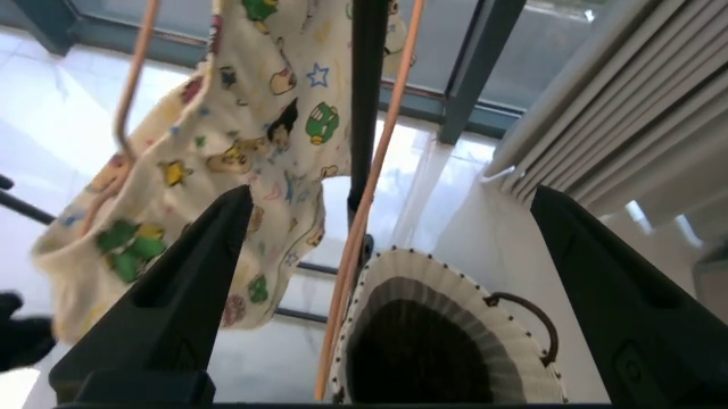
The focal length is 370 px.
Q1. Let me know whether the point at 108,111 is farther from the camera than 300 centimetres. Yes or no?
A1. no

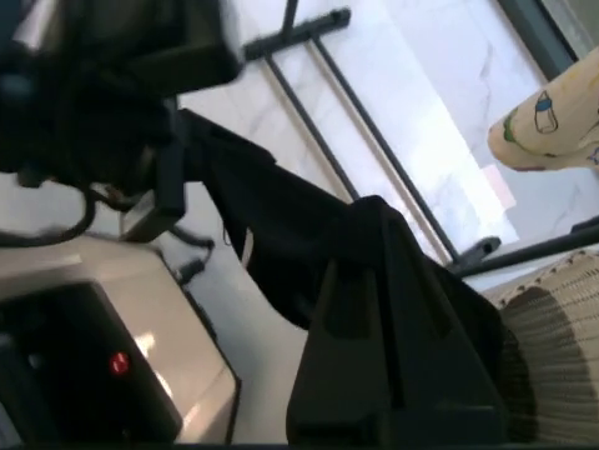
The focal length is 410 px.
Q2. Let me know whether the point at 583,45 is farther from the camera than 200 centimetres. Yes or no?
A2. no

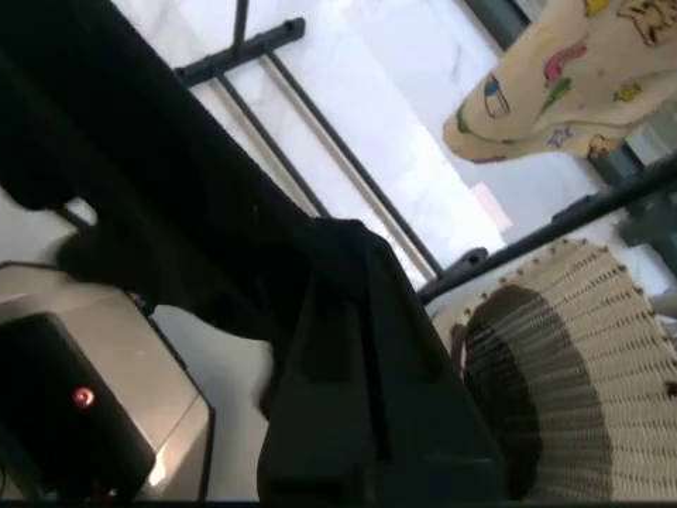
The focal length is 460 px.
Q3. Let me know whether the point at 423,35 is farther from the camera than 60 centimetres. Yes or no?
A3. yes

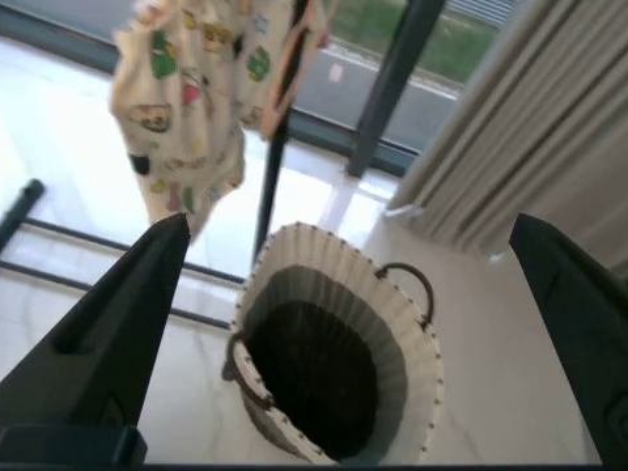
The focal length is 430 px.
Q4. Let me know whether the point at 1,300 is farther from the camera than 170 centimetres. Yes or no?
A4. no

